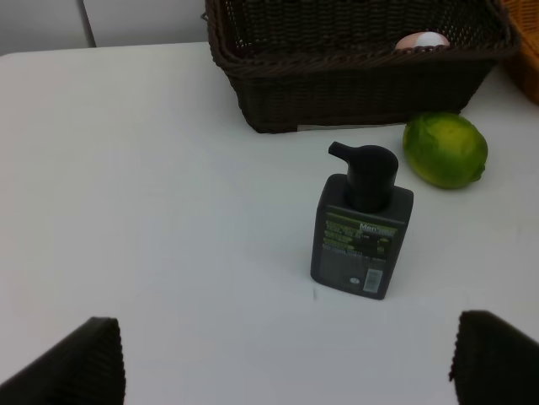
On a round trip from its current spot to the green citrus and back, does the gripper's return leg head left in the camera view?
Yes.

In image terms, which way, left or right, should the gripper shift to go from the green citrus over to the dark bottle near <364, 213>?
Left.

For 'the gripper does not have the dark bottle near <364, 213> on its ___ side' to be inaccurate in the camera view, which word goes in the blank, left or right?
Right.

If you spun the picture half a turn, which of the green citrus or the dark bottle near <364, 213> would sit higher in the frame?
The dark bottle.

